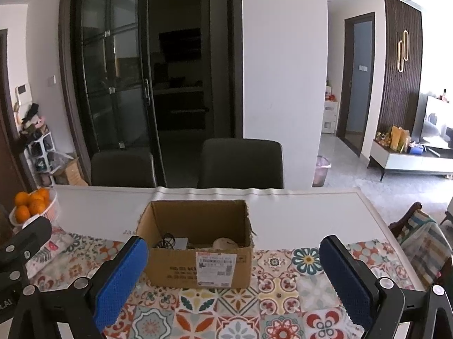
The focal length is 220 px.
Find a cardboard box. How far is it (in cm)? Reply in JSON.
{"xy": [199, 220], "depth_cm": 53.2}
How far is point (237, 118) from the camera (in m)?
1.533
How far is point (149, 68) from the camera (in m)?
1.435
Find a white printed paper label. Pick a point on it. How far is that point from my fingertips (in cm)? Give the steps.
Where the fingertips would meet: pixel (235, 236), depth ≈ 12.9 cm
White printed paper label: pixel (215, 268), depth ≈ 40.6 cm
Forward = object depth - fingertip depth = 40.6 - 12.9 = 27.7 cm
Right of the fingertips ≈ -3.6 cm
Down from the fingertips ≈ 14.8 cm
Straight-line distance = √(forward² + right² + down²) = √(27.7² + (-3.6)² + 14.8²) = 31.6 cm
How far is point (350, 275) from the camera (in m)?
0.077
